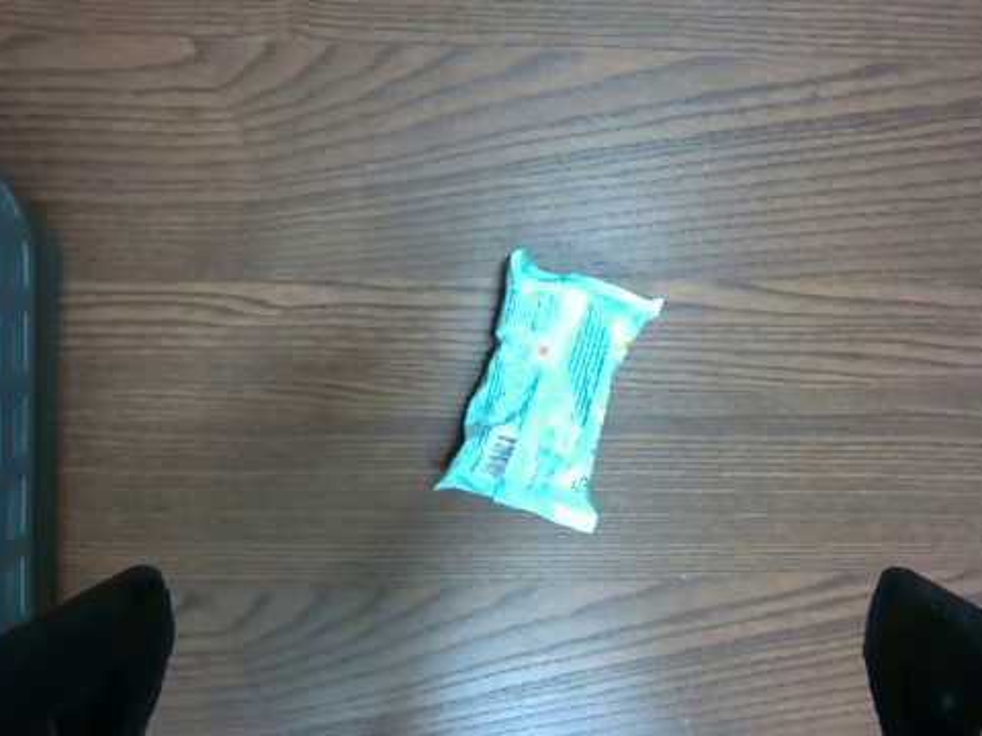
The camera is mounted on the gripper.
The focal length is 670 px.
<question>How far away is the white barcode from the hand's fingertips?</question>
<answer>234 millimeters</answer>
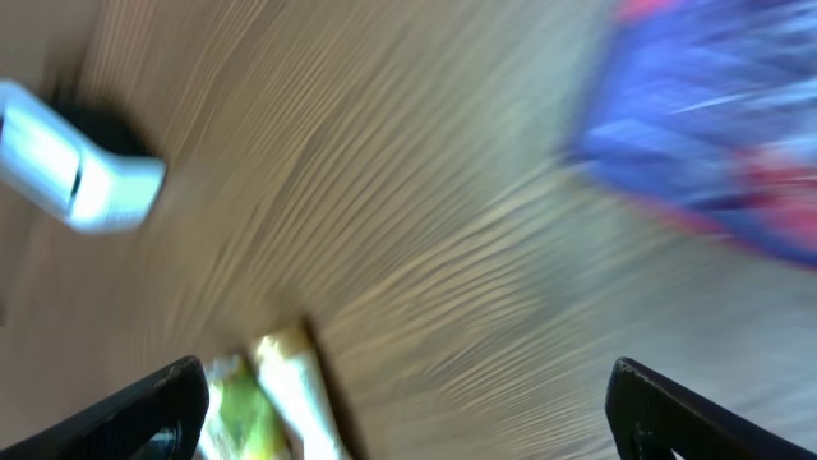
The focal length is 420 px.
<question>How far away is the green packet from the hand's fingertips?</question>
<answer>389 millimeters</answer>
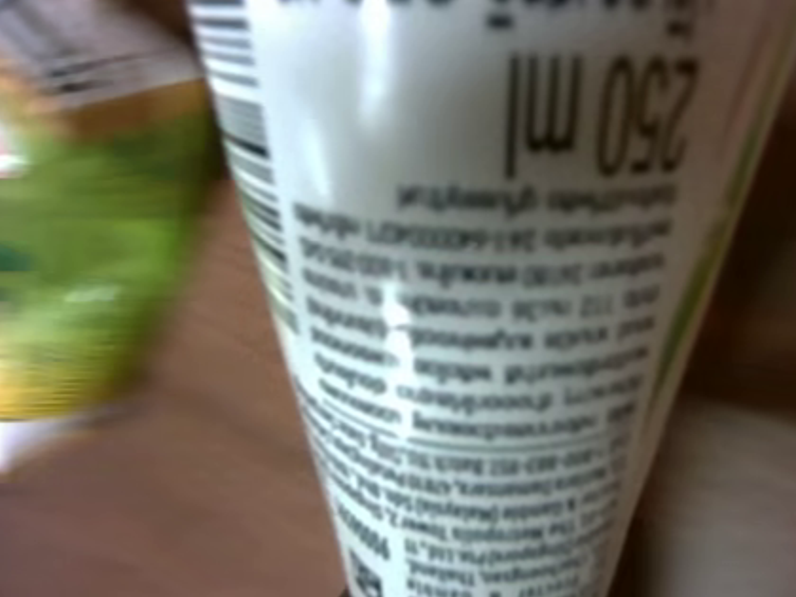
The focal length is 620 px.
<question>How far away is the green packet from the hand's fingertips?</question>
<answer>102 millimeters</answer>
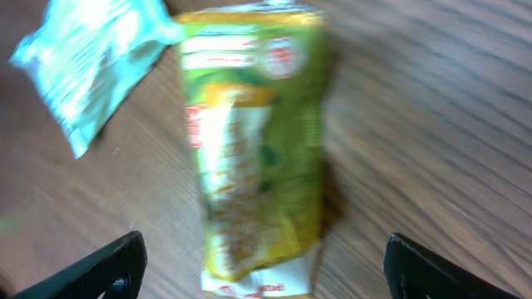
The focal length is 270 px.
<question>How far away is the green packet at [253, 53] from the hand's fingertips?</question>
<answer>67 millimeters</answer>
